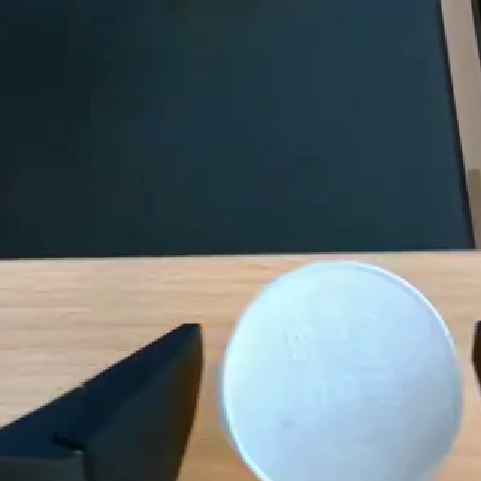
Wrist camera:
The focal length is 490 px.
The Euclidean distance from the gripper fingertips to the upright amber bottle seen at (341, 392) is 1.9 centimeters.
